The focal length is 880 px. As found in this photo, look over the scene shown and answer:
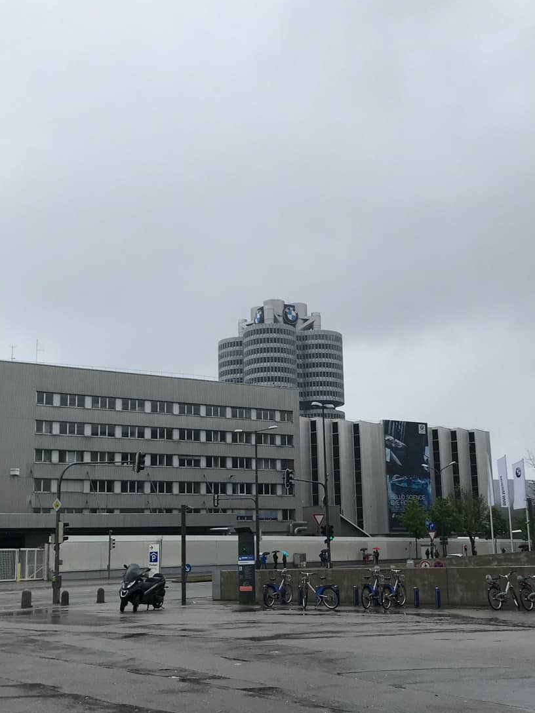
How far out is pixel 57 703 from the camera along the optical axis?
10339mm

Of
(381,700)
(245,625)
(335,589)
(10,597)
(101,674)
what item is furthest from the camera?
(10,597)

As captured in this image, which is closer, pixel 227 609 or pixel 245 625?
pixel 245 625

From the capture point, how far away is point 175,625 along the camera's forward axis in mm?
23138

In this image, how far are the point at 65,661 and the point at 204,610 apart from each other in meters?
16.8

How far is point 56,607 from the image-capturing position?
32995 mm

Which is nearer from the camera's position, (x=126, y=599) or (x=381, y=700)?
(x=381, y=700)

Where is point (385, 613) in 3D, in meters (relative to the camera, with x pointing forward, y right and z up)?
(26.85, 3.67, -8.04)

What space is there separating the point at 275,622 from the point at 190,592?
24144mm

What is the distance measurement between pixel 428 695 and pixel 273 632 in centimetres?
986

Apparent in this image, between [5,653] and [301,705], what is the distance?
795 centimetres

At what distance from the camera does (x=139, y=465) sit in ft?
145

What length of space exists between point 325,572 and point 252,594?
3.42 meters

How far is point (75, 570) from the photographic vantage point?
238 ft

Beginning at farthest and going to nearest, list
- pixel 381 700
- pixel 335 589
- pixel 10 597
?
1. pixel 10 597
2. pixel 335 589
3. pixel 381 700

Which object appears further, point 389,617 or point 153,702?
point 389,617

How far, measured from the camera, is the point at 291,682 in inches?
471

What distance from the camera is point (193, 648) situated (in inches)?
659

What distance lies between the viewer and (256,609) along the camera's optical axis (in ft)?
103

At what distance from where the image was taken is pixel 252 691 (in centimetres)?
1115

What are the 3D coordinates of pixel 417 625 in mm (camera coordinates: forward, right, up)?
(21611, 3779, -6773)

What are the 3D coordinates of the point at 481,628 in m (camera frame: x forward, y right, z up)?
(20.39, 5.08, -6.46)

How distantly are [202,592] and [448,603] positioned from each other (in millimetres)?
20052
